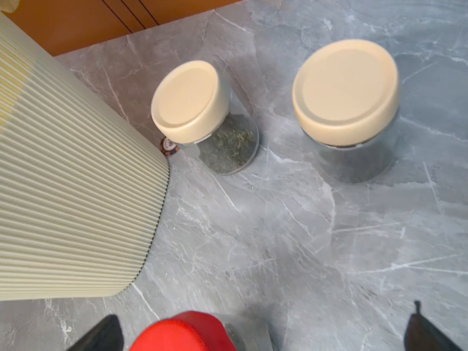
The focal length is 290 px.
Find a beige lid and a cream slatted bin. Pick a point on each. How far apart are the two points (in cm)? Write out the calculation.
Beige lid: at (191, 96), depth ≈ 28.4 cm
Cream slatted bin: at (16, 183), depth ≈ 22.4 cm
Gap across the image ≈ 14.5 cm
Depth gap = 28.4 − 22.4 = 6.0 cm
Distance = √(gap across the image² + depth gap²) = √(14.5² + 6.0²) = 15.7 cm
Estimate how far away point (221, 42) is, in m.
0.479
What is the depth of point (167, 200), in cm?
39.3
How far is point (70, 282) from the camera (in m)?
0.287
